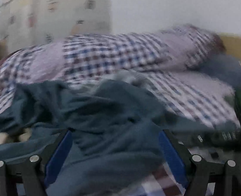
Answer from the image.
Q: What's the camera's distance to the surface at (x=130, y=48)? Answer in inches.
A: 29.7in
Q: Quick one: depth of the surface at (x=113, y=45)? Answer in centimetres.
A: 75.0cm
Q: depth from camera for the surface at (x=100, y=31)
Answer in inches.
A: 44.1in
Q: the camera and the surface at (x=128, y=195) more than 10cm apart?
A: Yes
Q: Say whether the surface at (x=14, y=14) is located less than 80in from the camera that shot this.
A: Yes
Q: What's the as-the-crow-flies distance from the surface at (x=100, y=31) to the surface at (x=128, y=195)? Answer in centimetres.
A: 123.6cm
